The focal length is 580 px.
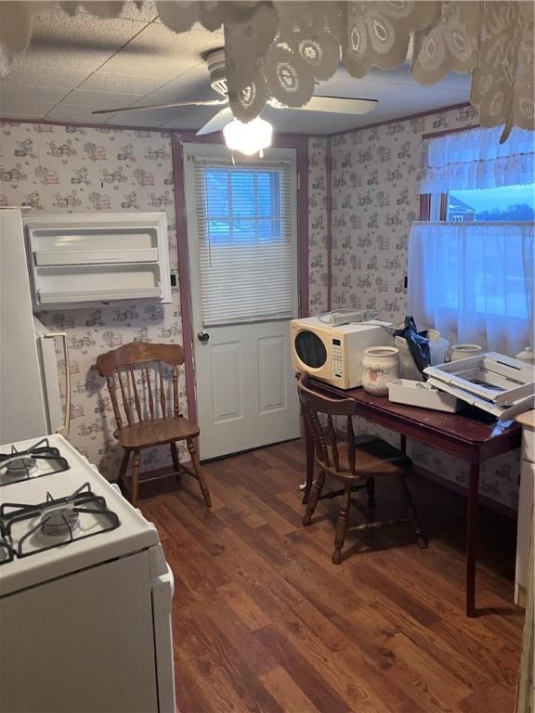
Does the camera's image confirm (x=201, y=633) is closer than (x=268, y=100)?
No

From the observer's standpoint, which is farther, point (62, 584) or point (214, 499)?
point (214, 499)

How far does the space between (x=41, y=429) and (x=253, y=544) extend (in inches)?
50.7

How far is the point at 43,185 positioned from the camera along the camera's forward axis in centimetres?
323

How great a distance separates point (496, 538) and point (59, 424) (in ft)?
7.26

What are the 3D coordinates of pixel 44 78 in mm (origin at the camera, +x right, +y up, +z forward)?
(-857, 1067, 2217)

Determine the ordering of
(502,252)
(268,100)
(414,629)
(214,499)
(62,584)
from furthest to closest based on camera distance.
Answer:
(214,499) → (502,252) → (414,629) → (62,584) → (268,100)

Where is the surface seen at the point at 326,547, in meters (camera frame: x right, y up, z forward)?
(0.30, -0.98, 2.97)

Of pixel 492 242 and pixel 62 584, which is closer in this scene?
pixel 62 584

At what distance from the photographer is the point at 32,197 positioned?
3.21 m

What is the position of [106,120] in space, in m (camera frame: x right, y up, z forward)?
(-0.88, 1.29, 3.16)

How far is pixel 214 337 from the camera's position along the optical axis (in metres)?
3.95

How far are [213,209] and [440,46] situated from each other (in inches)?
112

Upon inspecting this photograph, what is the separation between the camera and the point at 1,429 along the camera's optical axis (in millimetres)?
2246

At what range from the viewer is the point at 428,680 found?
2098 millimetres

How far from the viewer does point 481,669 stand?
214 centimetres

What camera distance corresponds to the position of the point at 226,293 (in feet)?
12.9

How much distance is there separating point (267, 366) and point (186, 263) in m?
0.97

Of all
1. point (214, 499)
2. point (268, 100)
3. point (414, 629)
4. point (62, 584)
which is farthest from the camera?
point (214, 499)

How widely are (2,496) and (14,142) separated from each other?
2308 millimetres

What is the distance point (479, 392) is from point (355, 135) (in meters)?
2.20

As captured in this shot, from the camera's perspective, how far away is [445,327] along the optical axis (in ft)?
10.9

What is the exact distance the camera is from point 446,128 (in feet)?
10.5
